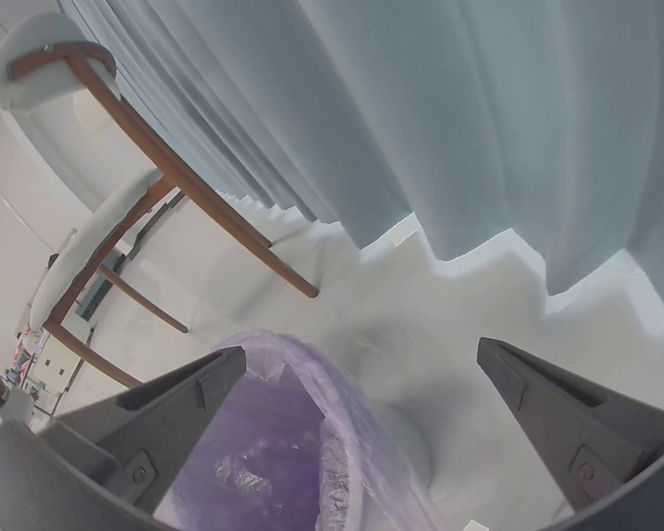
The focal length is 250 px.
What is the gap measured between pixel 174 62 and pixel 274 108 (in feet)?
1.418

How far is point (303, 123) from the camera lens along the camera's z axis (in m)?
0.362

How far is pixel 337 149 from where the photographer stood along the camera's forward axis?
15.69 inches

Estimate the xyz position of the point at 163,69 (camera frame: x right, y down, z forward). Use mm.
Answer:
(-506, -529, 520)

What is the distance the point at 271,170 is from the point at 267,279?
0.313 m

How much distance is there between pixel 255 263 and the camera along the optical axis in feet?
2.747

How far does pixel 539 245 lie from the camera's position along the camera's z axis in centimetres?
31.4

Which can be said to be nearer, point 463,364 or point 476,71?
point 476,71

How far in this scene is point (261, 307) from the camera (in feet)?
2.270

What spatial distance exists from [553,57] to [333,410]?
278mm

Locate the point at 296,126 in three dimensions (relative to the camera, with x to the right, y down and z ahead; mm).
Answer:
(-62, -218, 363)

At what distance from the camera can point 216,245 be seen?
1141 millimetres

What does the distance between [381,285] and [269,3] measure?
517 mm

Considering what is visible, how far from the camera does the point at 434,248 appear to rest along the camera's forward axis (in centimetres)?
40.9

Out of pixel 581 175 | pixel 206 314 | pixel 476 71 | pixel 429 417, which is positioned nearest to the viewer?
pixel 581 175

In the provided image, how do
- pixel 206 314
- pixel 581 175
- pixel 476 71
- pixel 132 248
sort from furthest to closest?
pixel 132 248 → pixel 206 314 → pixel 476 71 → pixel 581 175

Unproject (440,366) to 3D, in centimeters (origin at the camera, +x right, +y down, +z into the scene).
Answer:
(15.3, 15.2, 34.2)

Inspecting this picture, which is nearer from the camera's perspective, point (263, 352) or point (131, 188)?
point (263, 352)

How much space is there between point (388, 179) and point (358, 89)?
24.3 centimetres

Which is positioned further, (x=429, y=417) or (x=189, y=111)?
(x=189, y=111)

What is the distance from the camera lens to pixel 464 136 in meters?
0.247

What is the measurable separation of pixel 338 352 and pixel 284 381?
0.824 ft

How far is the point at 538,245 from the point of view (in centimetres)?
31.7
